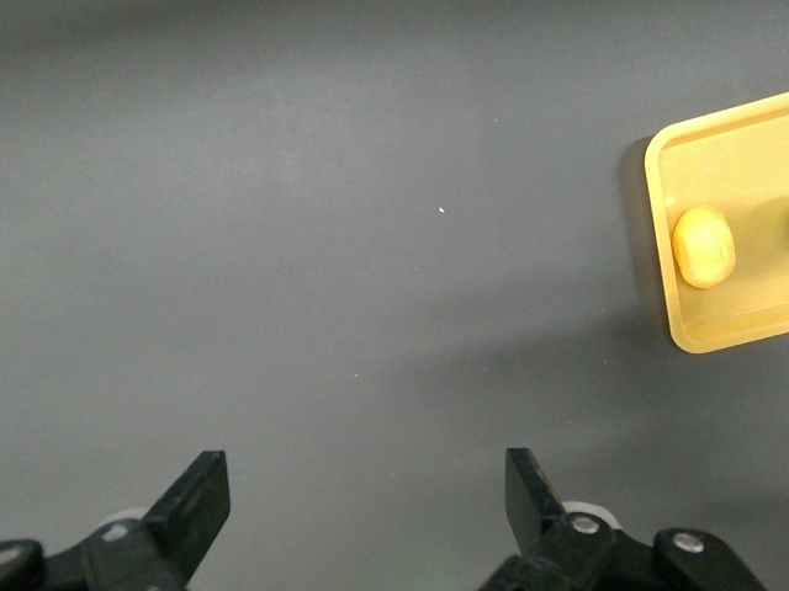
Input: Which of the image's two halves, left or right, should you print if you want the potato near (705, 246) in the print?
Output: Right
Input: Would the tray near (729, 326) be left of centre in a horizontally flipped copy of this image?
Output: Yes
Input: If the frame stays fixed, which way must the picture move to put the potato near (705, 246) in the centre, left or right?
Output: Left
